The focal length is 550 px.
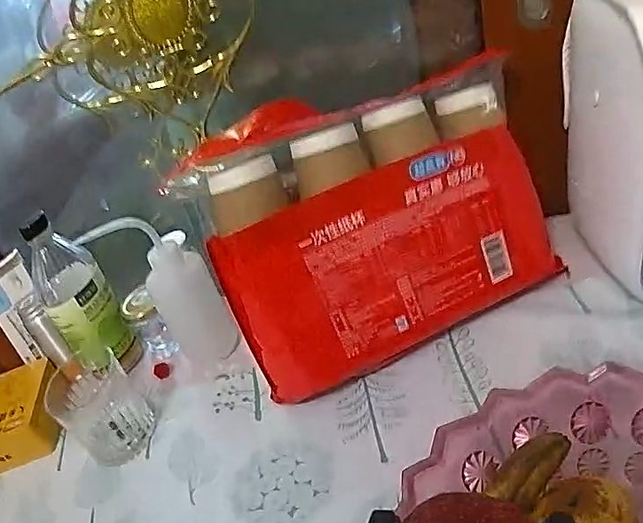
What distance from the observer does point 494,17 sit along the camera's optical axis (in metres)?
0.486

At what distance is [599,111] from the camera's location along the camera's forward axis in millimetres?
397

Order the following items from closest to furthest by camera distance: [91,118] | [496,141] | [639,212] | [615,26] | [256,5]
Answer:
1. [615,26]
2. [639,212]
3. [496,141]
4. [256,5]
5. [91,118]

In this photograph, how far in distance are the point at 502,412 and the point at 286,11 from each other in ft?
1.366

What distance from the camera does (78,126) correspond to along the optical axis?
1.796ft

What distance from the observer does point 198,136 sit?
0.560 metres

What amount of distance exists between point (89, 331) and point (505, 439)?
0.420 meters

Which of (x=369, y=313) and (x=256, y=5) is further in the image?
(x=256, y=5)

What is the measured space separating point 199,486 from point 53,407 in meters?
0.163

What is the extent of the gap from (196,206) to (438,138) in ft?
0.667

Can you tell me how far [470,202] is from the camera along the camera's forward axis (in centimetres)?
43.9

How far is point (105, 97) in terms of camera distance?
20.89 inches

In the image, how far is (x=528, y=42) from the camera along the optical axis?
0.496m

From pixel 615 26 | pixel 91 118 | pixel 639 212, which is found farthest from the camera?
pixel 91 118

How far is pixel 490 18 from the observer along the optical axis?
1.598 feet

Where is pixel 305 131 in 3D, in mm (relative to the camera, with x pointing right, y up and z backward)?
(-16, 103, -427)

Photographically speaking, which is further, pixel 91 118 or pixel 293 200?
pixel 91 118

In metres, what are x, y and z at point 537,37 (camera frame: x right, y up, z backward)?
(0.199, 0.238, -0.493)

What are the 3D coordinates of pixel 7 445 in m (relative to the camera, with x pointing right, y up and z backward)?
(-0.355, -0.167, -0.502)

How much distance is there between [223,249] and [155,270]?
0.115 meters

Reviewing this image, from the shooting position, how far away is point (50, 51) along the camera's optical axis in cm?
49.6

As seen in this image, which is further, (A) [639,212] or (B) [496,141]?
(B) [496,141]

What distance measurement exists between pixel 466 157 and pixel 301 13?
0.743 feet
